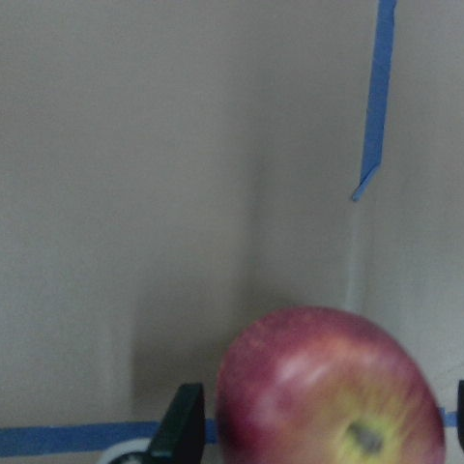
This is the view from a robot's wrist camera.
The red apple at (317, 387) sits 1 cm from the gripper's fingertips.
